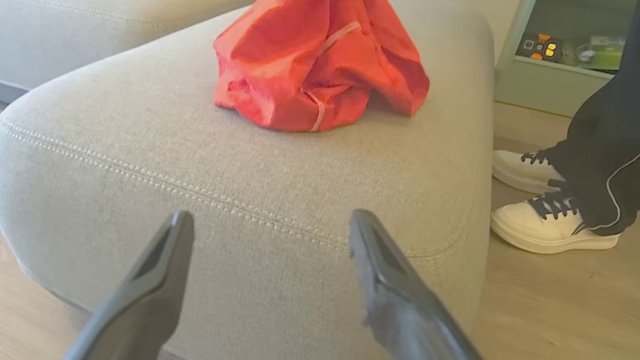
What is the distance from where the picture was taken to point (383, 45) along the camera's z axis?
1.467 feet

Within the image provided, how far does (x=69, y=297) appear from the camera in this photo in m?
0.494

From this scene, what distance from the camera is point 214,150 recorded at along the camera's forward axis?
0.377 meters

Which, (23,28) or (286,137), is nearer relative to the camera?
(286,137)

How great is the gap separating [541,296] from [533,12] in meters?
1.103

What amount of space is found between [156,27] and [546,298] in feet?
3.047

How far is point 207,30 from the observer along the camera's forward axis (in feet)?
2.055

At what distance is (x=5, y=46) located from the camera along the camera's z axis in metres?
0.897

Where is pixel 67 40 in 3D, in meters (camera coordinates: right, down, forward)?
(-0.557, -0.309, 0.836)

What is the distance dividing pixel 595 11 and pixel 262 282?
157.2cm

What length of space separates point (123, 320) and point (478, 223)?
37.3 centimetres

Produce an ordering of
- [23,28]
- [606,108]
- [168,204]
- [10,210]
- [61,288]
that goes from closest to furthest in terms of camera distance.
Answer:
[168,204] → [10,210] → [61,288] → [606,108] → [23,28]

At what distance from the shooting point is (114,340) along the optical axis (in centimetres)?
6.8

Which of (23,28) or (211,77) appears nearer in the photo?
(211,77)

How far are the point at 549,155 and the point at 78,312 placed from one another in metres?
1.069

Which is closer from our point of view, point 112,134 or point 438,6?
point 112,134

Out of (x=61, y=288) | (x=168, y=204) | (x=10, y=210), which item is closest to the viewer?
(x=168, y=204)

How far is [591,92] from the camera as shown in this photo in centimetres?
145.1

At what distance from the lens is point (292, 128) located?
399mm

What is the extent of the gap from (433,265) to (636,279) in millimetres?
775

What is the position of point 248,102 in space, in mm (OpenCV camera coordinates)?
(-73, -78, 403)

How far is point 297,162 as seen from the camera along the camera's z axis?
372mm

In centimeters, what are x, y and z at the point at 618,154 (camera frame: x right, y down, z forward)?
(53.7, -4.5, 76.2)
